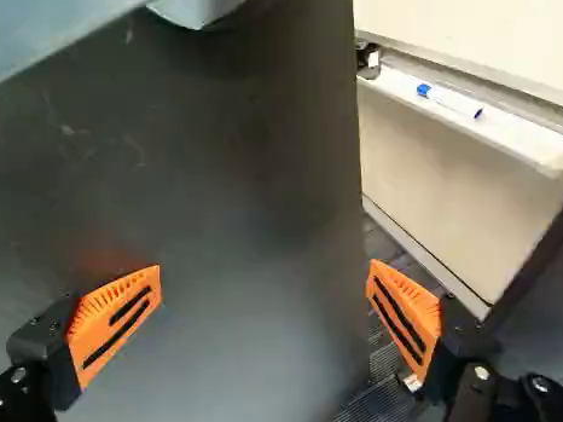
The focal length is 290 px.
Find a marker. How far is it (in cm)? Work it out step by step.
Location: (451, 99)
Endpoints: (418, 85), (481, 113)
Size in pixels = sqrt((481 - 418)**2 + (113 - 85)**2) = 69 px
Real size ~ 11.8 cm
Distance from the camera = focal length * real size / size in pixels = 290 * 11.8 / 69 = 49.6 cm
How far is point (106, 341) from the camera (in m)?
0.140
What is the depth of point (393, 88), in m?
0.572
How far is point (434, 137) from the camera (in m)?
0.760
